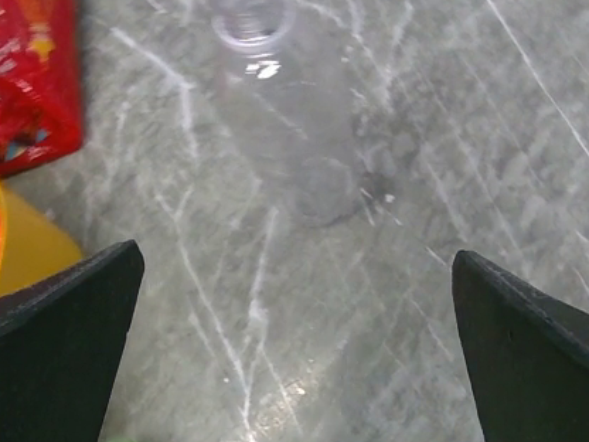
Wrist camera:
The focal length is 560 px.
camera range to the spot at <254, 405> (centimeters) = 36.3
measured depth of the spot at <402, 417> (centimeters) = 34.6
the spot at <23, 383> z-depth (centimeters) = 9.3
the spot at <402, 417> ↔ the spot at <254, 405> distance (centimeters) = 9.5
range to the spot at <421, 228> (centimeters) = 38.0
